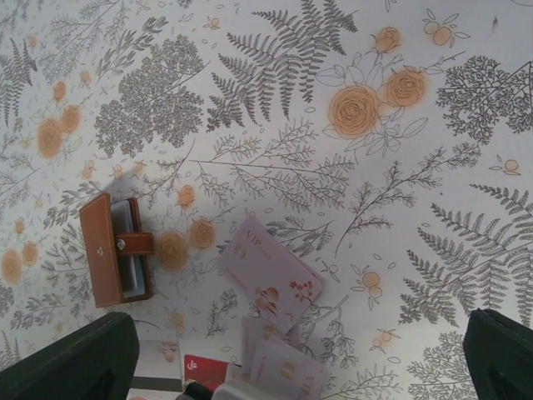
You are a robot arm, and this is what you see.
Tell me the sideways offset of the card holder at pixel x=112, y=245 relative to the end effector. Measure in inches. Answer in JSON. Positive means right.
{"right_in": -6.9}

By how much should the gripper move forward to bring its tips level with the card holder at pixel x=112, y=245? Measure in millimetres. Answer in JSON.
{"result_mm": 198}

